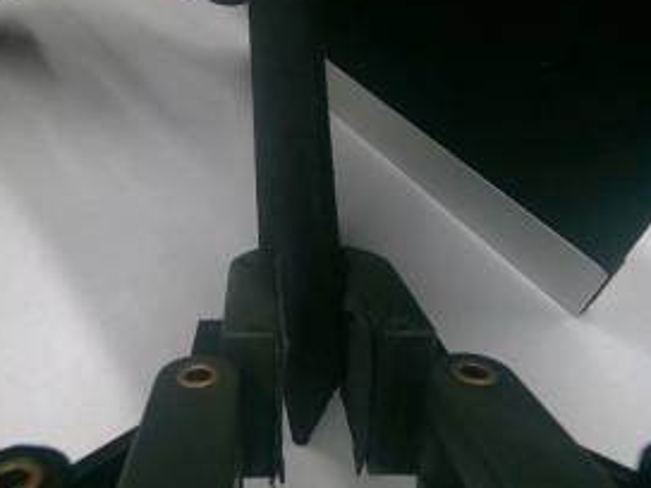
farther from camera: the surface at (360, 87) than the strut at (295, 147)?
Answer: Yes
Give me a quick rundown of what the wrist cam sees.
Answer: A dark two-finger gripper comes in from the bottom of the frame, with a long dark bar between its fingers. To the right is a black-topped object with a silver edge. Everything is over a plain whitish surface.
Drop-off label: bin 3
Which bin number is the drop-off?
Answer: The drop-off is bin 3.
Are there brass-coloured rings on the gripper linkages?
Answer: Yes, there are brass-coloured rings on the linkages.
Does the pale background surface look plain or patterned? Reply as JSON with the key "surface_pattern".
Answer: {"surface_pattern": "plain"}
